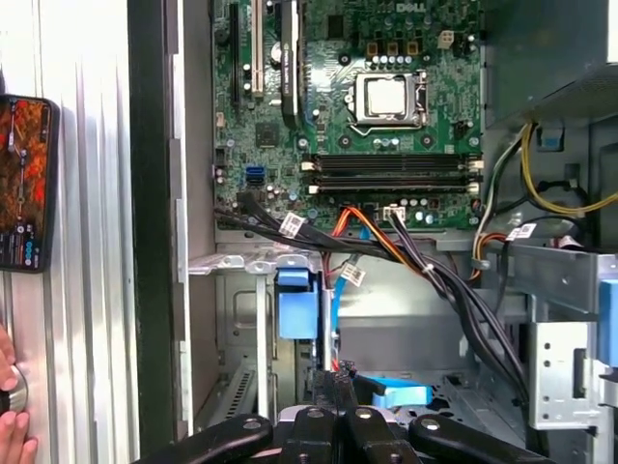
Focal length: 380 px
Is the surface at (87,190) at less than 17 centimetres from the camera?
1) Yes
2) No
2)
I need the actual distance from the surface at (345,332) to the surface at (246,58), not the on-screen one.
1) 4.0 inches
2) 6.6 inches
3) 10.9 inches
3)
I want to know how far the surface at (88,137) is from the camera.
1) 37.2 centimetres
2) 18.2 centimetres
1)
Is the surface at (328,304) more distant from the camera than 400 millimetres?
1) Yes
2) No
2)
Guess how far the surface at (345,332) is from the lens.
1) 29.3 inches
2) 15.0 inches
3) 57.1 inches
2)
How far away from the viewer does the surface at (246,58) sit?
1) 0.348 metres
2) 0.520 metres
1)
